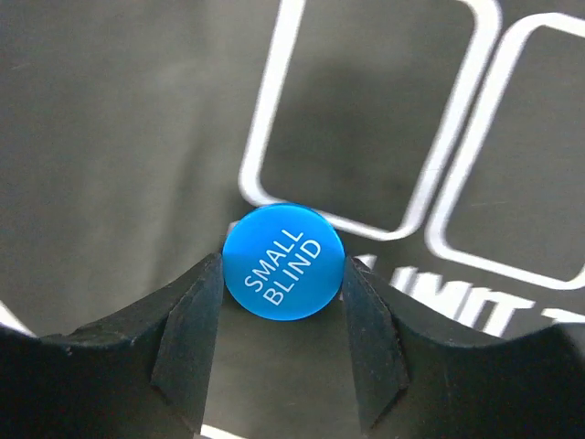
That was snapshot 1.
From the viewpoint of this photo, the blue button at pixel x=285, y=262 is 5.4in away.
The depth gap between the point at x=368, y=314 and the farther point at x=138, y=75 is 1.3in.
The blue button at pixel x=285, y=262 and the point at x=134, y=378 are 3.1in apart.
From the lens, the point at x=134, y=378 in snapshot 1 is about 2.5in away.
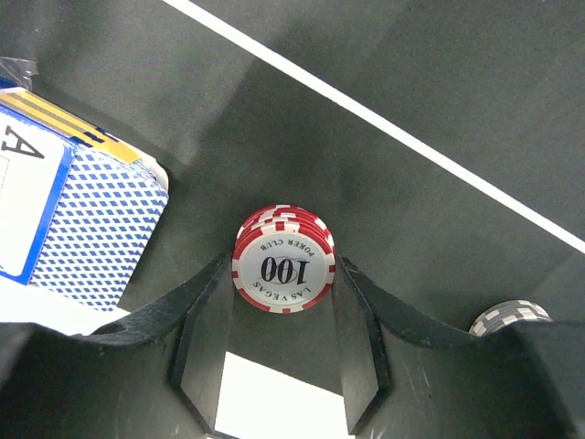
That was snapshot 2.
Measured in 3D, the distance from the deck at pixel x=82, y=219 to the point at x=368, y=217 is 4.3in.
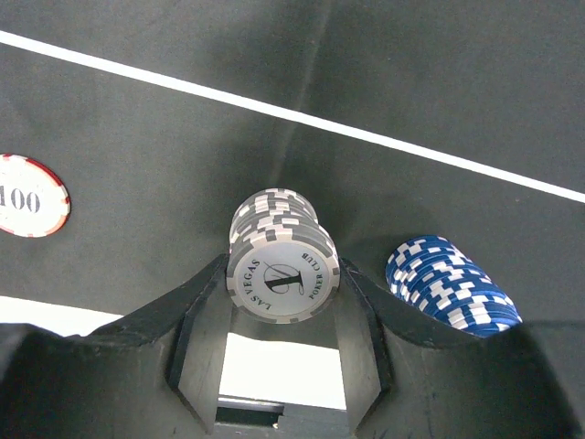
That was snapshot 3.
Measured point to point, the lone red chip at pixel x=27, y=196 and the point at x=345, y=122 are 5.7in apart.
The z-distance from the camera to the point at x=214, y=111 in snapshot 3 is 5.8in.
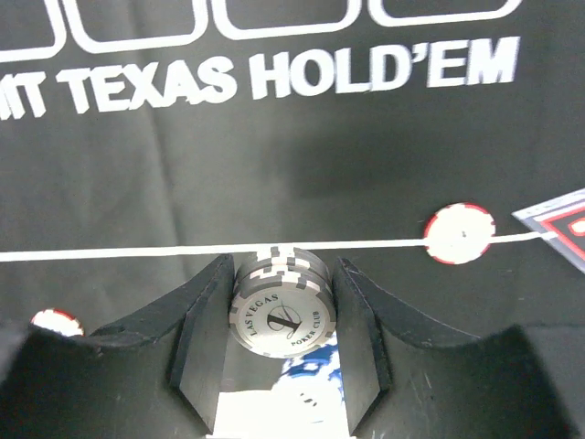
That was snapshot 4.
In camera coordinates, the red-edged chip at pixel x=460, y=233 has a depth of 8.6in.
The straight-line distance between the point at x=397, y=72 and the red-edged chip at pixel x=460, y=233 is 4.0in.
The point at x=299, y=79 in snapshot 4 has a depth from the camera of 7.6in.
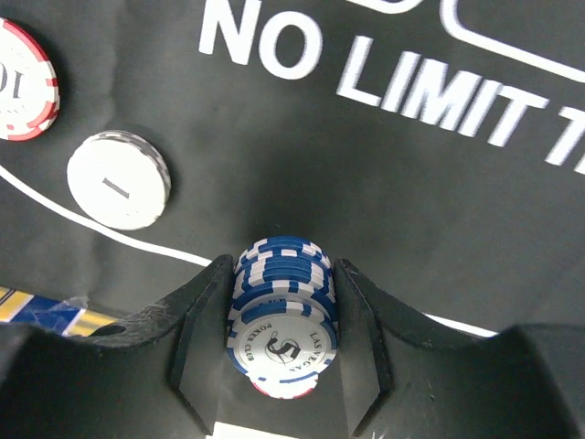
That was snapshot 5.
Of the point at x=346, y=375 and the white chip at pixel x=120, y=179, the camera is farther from the white chip at pixel x=120, y=179.
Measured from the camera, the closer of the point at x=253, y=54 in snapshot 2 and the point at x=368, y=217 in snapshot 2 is the point at x=253, y=54 in snapshot 2.
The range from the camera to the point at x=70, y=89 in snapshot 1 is 5.5in.
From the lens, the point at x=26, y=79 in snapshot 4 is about 8.0in away.
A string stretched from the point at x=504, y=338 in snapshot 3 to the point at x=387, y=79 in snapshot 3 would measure 5.1in.
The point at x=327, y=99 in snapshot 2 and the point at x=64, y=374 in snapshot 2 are 4.6in apart.
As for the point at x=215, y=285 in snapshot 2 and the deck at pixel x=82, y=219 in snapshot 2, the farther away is the deck at pixel x=82, y=219 in snapshot 2.
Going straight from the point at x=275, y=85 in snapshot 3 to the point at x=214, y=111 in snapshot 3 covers 1.1in.
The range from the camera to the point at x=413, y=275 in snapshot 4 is 9.4in.
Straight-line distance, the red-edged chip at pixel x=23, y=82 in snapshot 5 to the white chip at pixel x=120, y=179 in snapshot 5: 1.9in.
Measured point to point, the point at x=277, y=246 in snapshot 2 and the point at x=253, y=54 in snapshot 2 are 2.7in apart.
